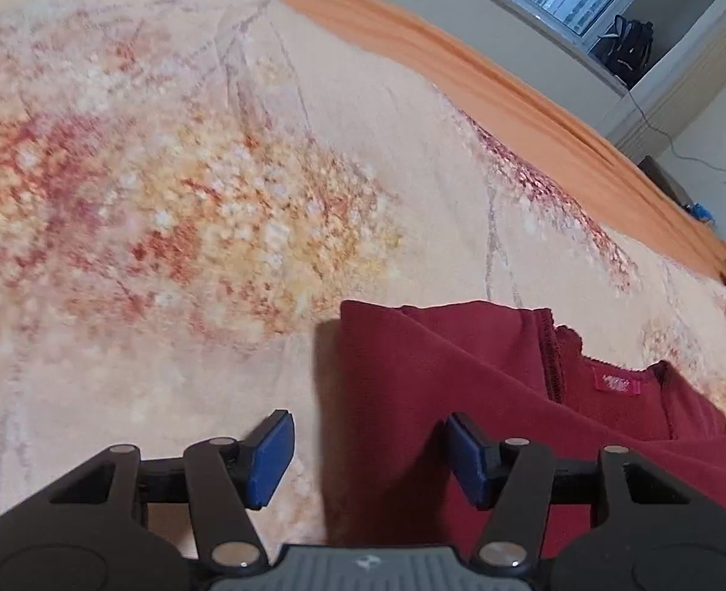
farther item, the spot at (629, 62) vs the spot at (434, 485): spot at (629, 62)
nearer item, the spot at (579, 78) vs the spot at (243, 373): spot at (243, 373)
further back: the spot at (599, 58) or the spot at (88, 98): spot at (599, 58)
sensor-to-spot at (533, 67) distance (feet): 6.7
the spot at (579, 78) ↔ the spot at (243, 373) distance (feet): 8.5
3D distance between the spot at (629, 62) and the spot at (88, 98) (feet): 9.7
